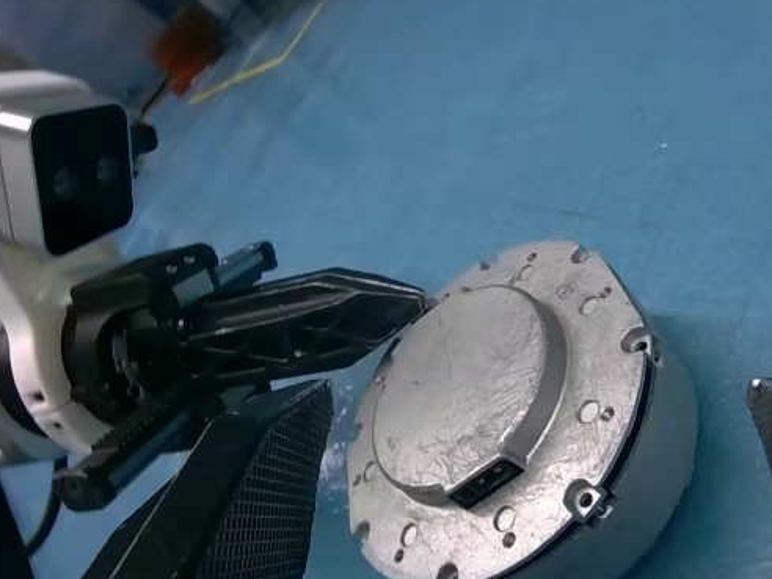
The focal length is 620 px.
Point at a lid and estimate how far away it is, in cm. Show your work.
Position in the image: (473, 378)
Opposite edges: (388, 577), (647, 318)
Size in the image = sqrt((647 - 388)^2 + (577 - 318)^2) = 366 px
Physical size ≈ 8.8 cm
Depth = focal length * physical size / size in the image = 620 * 8.8 / 366 = 14.9 cm
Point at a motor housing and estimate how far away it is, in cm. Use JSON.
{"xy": [604, 504], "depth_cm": 13.1}
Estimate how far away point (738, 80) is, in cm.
23.4
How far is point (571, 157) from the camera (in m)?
0.275
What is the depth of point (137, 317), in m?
0.181
